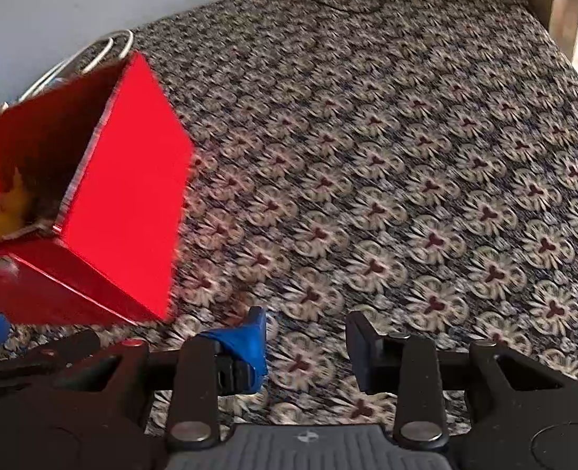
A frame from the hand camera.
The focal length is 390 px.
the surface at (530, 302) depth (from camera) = 9.0 inches
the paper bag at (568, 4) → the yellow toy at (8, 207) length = 28.8 inches
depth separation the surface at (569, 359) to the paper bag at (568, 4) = 5.8 inches
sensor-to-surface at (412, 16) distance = 16.9 inches
